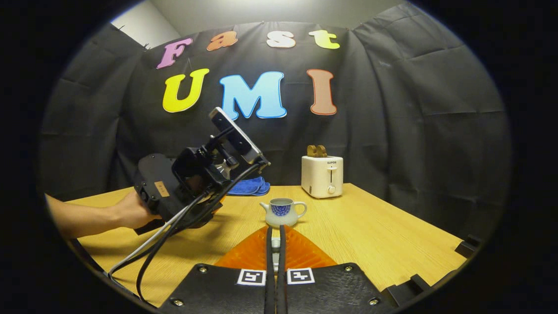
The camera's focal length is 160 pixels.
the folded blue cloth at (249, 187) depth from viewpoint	656 mm
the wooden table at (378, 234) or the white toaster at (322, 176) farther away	The white toaster
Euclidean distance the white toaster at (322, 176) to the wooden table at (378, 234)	321 mm
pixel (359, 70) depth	755 mm
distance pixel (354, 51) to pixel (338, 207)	1108 mm
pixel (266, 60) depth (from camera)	775 mm
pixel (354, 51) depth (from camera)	760 mm
